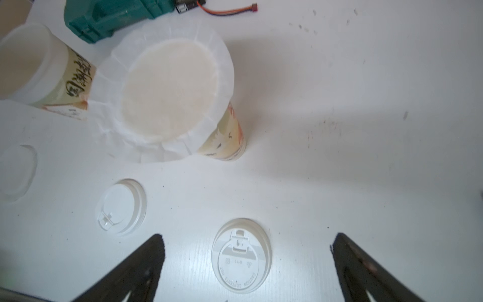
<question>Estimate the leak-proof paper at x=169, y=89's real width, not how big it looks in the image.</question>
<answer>12.3 centimetres</answer>
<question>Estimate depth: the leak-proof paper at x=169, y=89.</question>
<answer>13.8 centimetres</answer>
